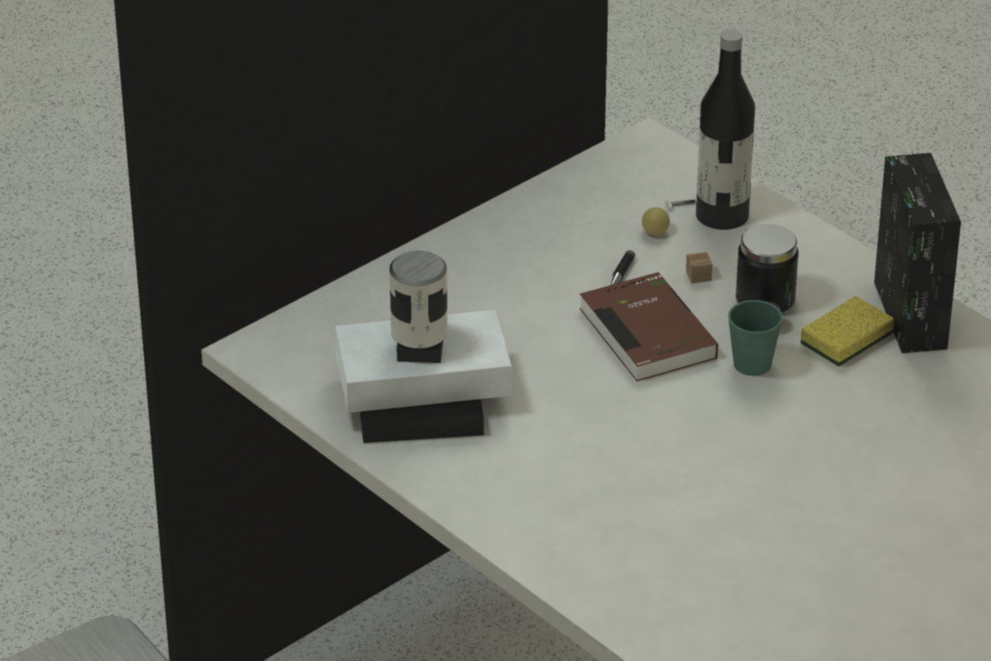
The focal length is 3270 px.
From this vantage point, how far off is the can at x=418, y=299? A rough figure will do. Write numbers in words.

Four hundred eighteen centimetres.

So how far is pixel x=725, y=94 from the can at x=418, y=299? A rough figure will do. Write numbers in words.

Fifty-nine centimetres.

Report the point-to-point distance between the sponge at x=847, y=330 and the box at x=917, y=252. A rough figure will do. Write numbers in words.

Sixteen centimetres.

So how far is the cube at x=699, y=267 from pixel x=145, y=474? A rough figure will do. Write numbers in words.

One hundred twenty-four centimetres.

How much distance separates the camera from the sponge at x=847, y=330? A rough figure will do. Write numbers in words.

Four hundred thirty-nine centimetres.

